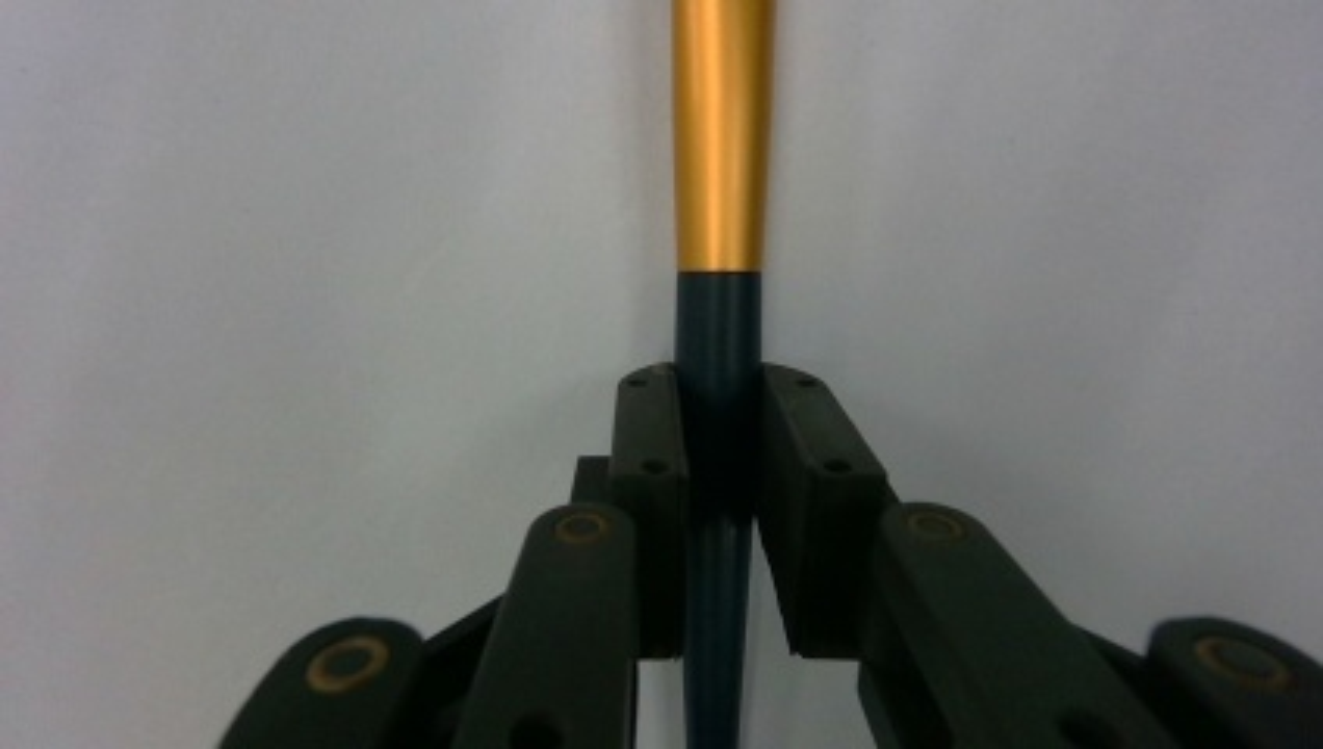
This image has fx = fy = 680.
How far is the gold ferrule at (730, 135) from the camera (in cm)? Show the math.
Physical span ≈ 1.2 cm
Edge pixels: (675, 135), (766, 135)
Span in pixels = 766 - 675 = 91 px
Depth = focal length * physical span / span in pixels = 680 * 1.2 / 91 = 9.0 cm
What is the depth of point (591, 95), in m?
0.111
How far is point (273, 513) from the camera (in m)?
0.121
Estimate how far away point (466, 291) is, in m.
0.116
